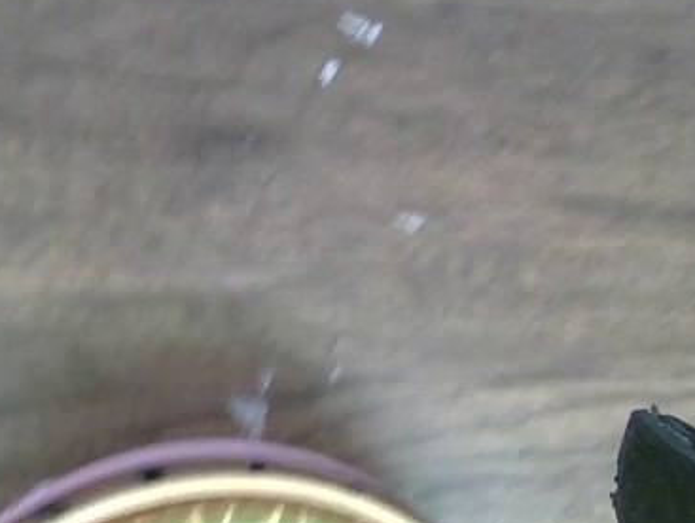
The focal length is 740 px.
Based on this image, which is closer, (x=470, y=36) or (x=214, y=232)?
(x=214, y=232)

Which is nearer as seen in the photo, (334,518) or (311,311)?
(334,518)

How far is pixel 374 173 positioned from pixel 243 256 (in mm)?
55

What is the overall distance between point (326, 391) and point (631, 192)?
0.140 metres

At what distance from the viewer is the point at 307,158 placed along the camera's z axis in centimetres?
25.6

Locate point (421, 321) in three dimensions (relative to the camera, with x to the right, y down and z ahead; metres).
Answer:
(0.026, 0.021, 0.272)

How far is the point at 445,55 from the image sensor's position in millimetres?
270

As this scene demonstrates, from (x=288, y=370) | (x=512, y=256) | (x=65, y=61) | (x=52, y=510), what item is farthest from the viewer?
(x=512, y=256)

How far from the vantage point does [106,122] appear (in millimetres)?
235

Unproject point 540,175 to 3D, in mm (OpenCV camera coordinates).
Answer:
(71, -33, 283)

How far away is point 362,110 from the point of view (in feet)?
0.857

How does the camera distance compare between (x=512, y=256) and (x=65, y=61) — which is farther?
(x=512, y=256)

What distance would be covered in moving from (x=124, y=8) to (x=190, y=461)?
145 mm

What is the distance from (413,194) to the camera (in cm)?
26.9

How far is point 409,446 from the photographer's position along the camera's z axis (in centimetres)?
27.3

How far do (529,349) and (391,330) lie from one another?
5.4cm

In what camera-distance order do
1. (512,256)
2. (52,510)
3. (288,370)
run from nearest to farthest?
(52,510) < (288,370) < (512,256)

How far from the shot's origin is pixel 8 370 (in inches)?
9.08

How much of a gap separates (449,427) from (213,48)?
0.158 m

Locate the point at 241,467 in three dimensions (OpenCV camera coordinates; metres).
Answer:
(-0.029, 0.055, 0.204)

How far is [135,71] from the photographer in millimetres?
237

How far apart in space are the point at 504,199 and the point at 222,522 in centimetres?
15.1

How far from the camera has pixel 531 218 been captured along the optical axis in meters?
0.283
